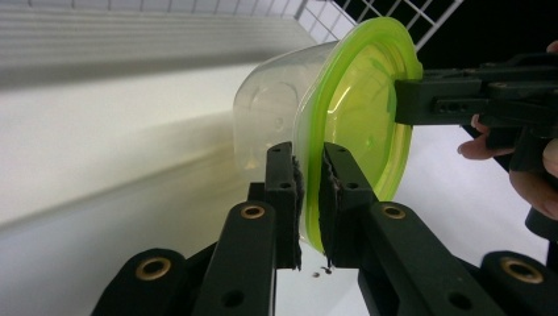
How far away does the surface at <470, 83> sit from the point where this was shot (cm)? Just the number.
13.8
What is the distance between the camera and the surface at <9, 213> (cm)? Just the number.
12.8
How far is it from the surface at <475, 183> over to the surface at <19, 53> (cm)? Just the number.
46.9
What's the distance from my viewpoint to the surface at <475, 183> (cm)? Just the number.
36.9
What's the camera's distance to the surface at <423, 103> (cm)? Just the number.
13.8
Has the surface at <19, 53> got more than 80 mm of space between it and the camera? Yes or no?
yes
